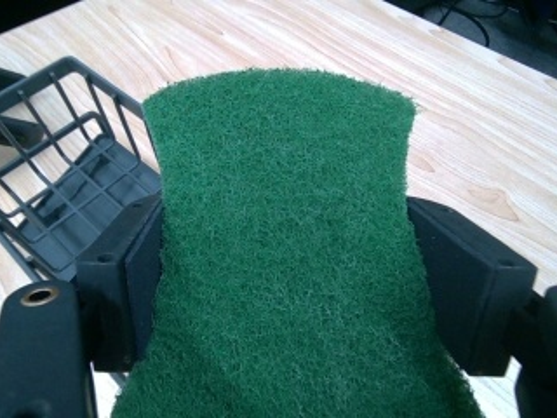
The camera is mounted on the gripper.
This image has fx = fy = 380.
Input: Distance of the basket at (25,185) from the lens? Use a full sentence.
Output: The basket at (25,185) sits 286 millimetres from the camera.
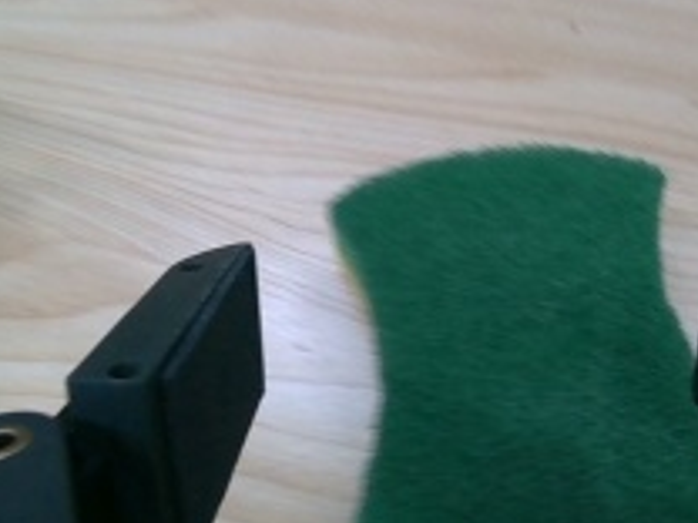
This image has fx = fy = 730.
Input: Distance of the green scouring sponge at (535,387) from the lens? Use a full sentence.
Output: The green scouring sponge at (535,387) sits 137 millimetres from the camera.
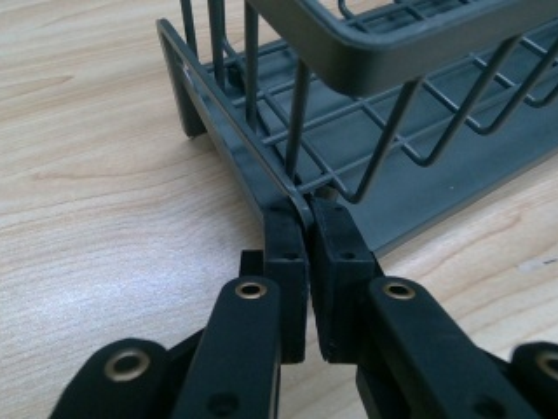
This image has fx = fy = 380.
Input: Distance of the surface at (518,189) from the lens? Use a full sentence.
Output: The surface at (518,189) sits 177 millimetres from the camera.
